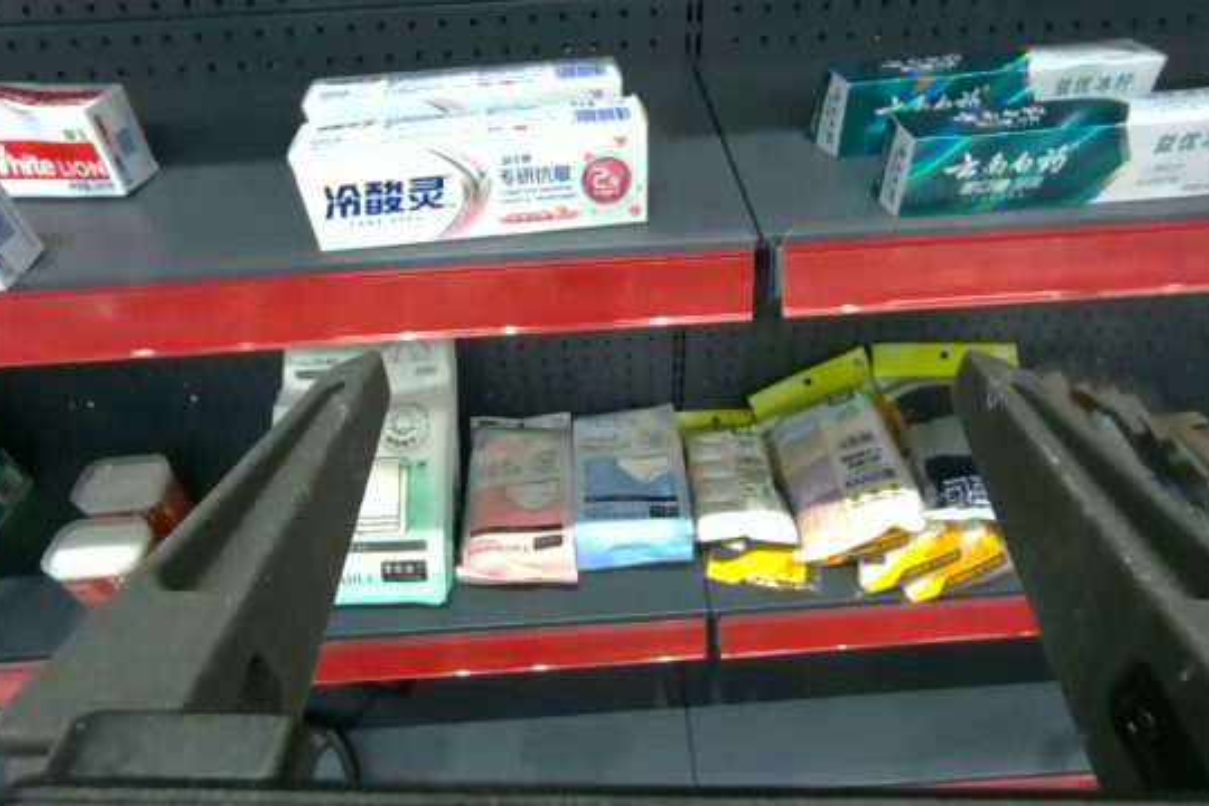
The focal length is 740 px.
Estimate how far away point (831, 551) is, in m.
0.704
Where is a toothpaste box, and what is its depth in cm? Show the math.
Pixel: (1098, 68)
Edge pixels: (813, 113), (1157, 79)
Size in pixels = √((1157 - 813)² + (113 - 79)²) = 346 px
True size ≈ 22.5 cm
Depth = focal length × true size / size in pixels = 740 × 22.5 / 346 = 48.1 cm
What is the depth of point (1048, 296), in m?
0.422
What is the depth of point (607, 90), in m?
0.442
